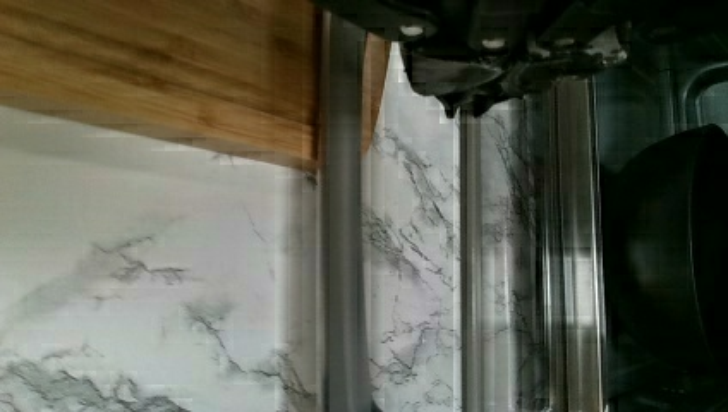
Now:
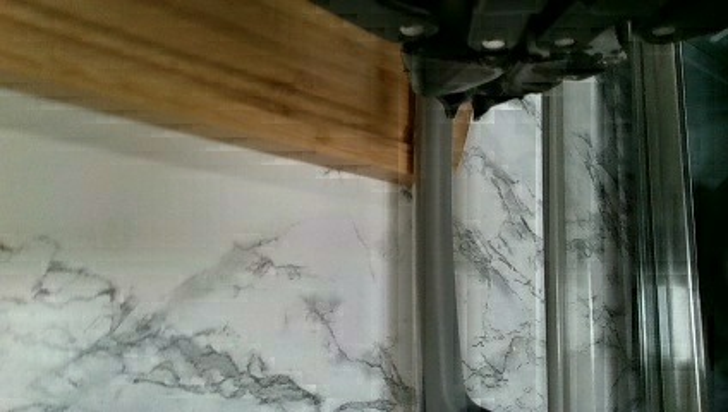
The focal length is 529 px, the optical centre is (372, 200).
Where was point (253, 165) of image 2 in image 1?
[119, 149]
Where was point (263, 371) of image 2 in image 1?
[135, 394]
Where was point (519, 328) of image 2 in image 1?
[429, 319]
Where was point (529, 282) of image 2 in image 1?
[440, 270]
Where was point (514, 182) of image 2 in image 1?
[426, 166]
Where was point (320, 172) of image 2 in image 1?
[206, 157]
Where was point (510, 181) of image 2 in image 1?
[423, 164]
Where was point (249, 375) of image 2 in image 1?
[117, 400]
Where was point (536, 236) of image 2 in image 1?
[448, 222]
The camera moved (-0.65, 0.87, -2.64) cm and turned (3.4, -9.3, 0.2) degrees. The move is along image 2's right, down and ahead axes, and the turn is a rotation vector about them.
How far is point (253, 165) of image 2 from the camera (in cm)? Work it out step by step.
Same point in image 1: (119, 149)
Lens distortion: small
Corrected for the turn = (119, 149) rotated by (-3.4, 9.3, -0.2) degrees = (218, 183)
Parallax in x = 218 - 253 = -35 px
Pixels from centre = 218 - 372 = -154 px
Depth = (focal length * move right - pixels from centre * move ahead) / parallax = (529 * (-0.65) - (-154) * (-2.64)) / (-35) = (-343.85 - 406.56) / (-35) = -750.41 / (-35) = 21.4 cm
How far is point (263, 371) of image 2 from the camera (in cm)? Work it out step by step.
Same point in image 1: (135, 394)
Lens distortion: small
Corrected for the turn = (135, 394) rotated by (-3.4, 9.3, -0.2) degrees = (228, 419)
Parallax in y = 419 - 371 = 48 px
Pixels from centre = 419 - 200 = 219 px
Depth = (focal length * move down - pixels from centre * move ahead) / parallax = (529 * 0.87 - 219 * (-2.64)) / 48 = (460.23 - (-578.16)) / 48 = 1038.39 / 48 = 21.6 cm
